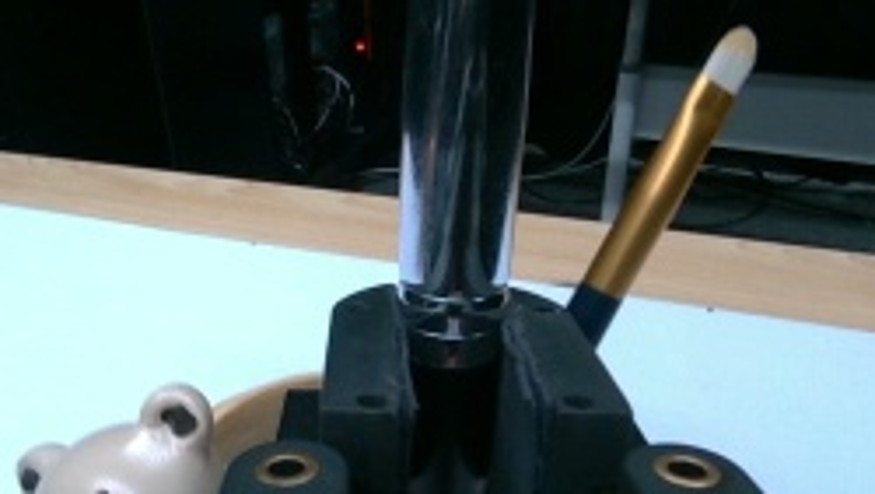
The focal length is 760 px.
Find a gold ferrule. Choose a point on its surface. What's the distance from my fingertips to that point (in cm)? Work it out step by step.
Where the fingertips would meet: at (436, 369), depth ≈ 11.2 cm
Gold ferrule: at (659, 190), depth ≈ 11.8 cm
Ahead = object depth − fingertip depth = 11.8 − 11.2 = 0.6 cm
Right of the fingertips ≈ 3.5 cm
Down from the fingertips ≈ -2.7 cm
Total distance = √(ahead² + right² + down²) = √(0.6² + 3.5² + (-2.7)²) = 4.5 cm
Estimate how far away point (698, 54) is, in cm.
146.5
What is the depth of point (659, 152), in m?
0.12
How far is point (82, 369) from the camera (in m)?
0.29
